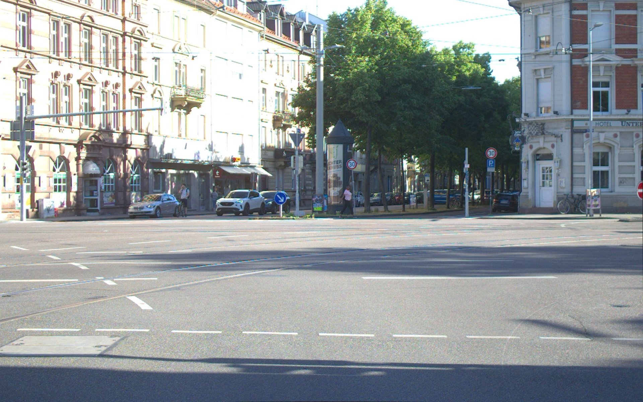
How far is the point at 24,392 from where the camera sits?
788 cm

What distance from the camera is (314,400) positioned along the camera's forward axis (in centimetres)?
778

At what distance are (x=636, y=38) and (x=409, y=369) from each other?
51539 millimetres

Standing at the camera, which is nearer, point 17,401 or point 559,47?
point 17,401

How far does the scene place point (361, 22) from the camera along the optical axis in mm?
68217

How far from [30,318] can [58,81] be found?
5397 cm

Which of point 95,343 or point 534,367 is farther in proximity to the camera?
point 95,343

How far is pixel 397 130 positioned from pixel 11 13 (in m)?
28.4

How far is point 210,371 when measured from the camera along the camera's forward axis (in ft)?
29.1

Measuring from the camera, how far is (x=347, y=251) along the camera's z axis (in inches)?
907

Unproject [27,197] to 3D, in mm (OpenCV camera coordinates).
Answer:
(-15600, 40, 61337)

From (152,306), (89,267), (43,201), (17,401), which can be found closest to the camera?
(17,401)

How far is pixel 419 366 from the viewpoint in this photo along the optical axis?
917 cm

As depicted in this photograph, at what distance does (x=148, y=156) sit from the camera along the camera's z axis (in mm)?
75104

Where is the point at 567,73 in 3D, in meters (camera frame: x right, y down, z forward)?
(12.54, -6.19, 57.95)

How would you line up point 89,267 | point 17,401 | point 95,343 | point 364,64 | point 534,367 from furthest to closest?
point 364,64
point 89,267
point 95,343
point 534,367
point 17,401

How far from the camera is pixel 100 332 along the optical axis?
10629 mm

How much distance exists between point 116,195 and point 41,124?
13.9m

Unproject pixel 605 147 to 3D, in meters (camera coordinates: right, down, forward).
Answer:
(14.41, -2.50, 57.84)

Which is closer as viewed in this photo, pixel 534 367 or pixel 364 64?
pixel 534 367

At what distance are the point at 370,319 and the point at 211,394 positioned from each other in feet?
14.5

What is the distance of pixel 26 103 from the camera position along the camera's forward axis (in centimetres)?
6083

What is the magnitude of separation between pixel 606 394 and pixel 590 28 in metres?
51.4
